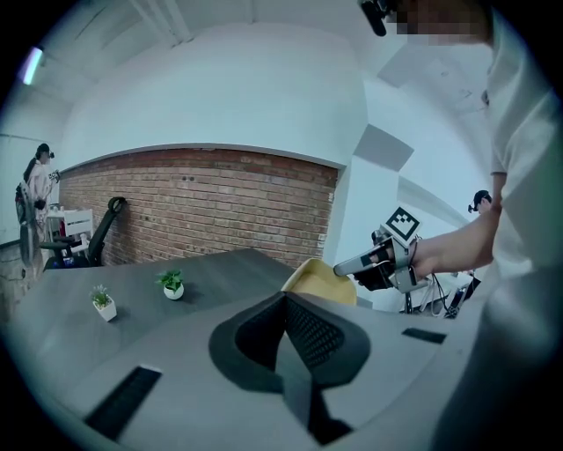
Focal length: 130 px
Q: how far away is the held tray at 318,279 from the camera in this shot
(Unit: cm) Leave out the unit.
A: 26.9
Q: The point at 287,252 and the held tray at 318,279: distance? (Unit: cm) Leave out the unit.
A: 72.7
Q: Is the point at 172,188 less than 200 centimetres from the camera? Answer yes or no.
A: Yes.
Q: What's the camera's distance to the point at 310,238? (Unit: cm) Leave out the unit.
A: 98.5
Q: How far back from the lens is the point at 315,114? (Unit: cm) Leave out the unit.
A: 71.4
